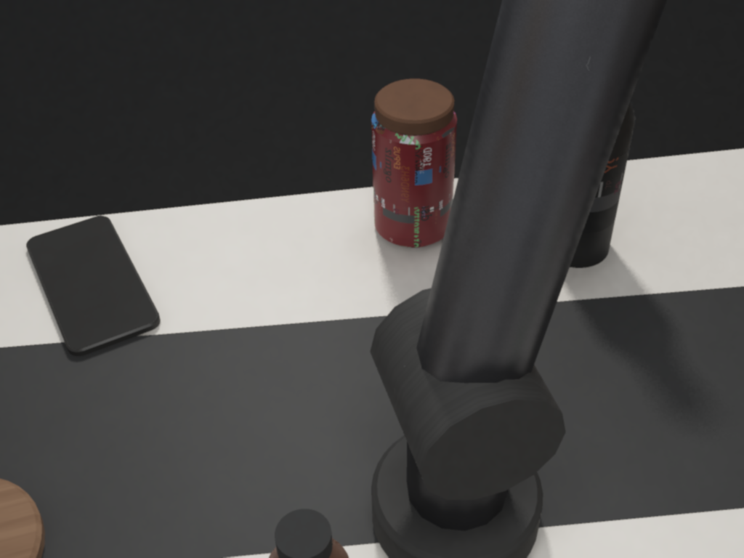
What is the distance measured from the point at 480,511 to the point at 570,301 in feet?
0.858

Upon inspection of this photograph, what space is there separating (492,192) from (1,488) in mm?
425

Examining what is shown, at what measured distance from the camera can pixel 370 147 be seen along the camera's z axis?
239.1 cm

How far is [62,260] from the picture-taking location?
2.758ft

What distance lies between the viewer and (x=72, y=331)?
0.777 metres

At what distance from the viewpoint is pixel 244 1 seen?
296.2cm

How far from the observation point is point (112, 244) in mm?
855

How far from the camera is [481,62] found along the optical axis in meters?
2.673

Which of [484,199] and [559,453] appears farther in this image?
[559,453]

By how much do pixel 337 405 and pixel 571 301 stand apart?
0.728 feet

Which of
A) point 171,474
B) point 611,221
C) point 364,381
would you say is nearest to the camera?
point 171,474

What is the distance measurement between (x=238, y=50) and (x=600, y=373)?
220.6 cm

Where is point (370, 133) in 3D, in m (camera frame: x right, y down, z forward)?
(-0.005, -0.371, 2.436)

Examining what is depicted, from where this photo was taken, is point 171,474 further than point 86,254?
No

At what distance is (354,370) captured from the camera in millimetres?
752

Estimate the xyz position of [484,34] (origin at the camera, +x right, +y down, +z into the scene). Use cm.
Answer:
(32.7, -71.3, 278.6)

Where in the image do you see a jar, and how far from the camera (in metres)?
[413, 161], 0.783 metres

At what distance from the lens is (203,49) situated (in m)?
2.759
